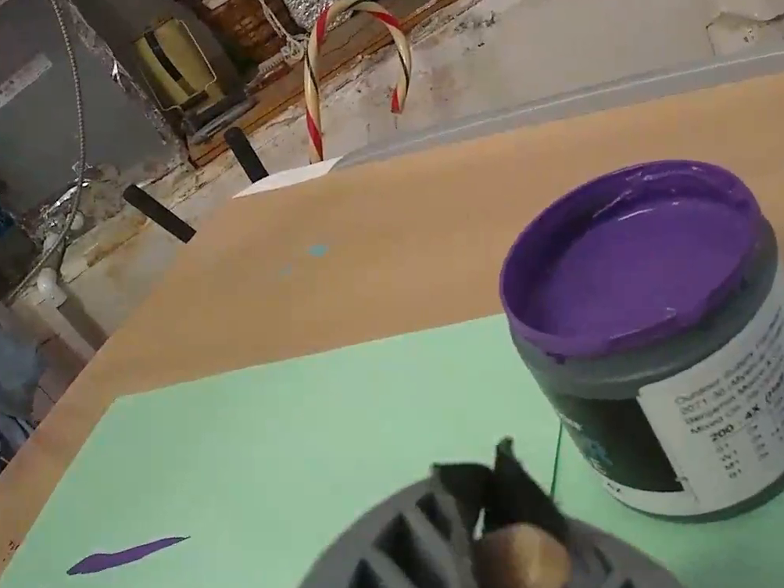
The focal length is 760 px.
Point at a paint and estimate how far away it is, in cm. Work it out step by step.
Location: (646, 283)
Opposite edges: (610, 173), (711, 515)
Size in pixels = sqrt((711 - 610)^2 + (515 - 173)^2) = 357 px
True size: about 10.0 cm
Distance from the camera = focal length * true size / size in pixels = 760 * 10.0 / 357 = 21.3 cm
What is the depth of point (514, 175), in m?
0.40
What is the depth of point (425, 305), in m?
0.35
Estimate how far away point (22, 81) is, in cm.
133.8
